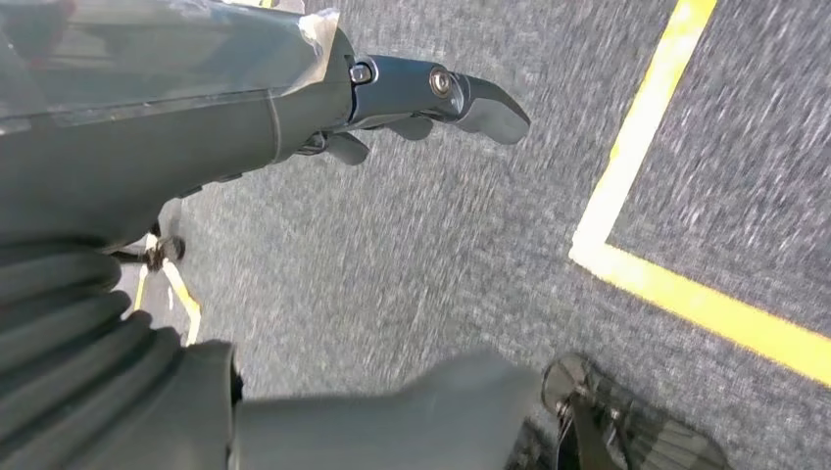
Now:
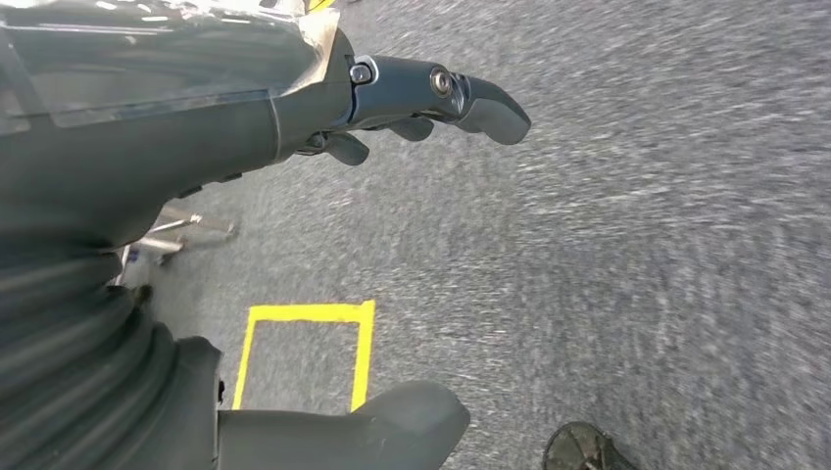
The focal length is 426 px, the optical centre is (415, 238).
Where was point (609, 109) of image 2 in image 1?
[547, 26]
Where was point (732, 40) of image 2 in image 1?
out of view
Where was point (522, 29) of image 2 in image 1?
out of view
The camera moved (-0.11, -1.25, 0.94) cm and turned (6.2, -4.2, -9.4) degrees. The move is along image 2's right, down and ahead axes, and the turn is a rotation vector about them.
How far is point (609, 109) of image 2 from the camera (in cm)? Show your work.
Same point in image 1: (547, 26)
Lens distortion: small
With the camera's turn undone = (547, 26) rotated by (-6.2, 4.2, 9.4) degrees = (604, 102)
Parallax in y = 102 - 109 = -7 px, too small to triangulate
Depth ≈ 47.0 cm
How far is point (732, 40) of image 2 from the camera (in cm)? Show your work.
Same point in image 1: out of view, so can't triangulate
Depth ≈ 40.1 cm
